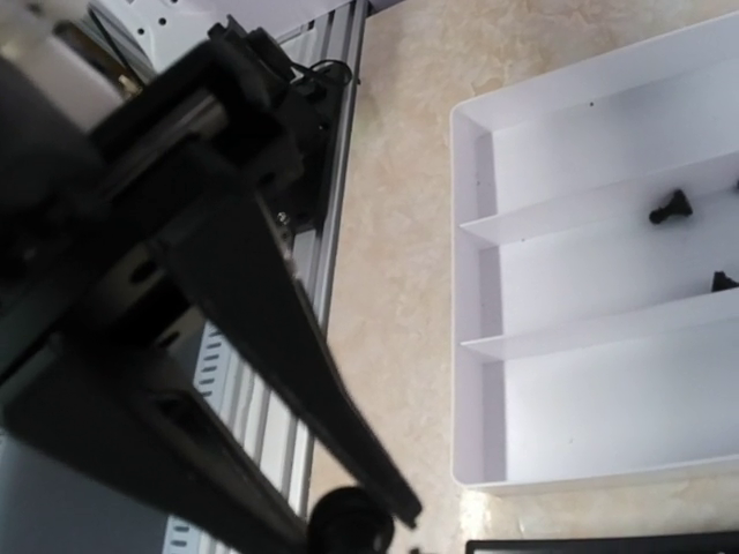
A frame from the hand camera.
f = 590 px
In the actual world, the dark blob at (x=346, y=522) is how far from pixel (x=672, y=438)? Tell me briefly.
About 219 mm apart.
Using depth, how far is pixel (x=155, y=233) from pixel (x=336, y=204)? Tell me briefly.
About 391 mm apart.
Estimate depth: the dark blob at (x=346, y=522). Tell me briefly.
Roughly 116 mm from the viewpoint.
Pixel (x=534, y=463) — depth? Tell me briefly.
That's 302 mm.
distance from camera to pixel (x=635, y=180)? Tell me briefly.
311 mm from the camera.
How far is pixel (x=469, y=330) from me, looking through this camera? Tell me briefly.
341 mm, roughly.
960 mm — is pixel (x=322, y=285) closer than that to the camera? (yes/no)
Yes
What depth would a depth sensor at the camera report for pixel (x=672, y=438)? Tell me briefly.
Looks like 267 mm.
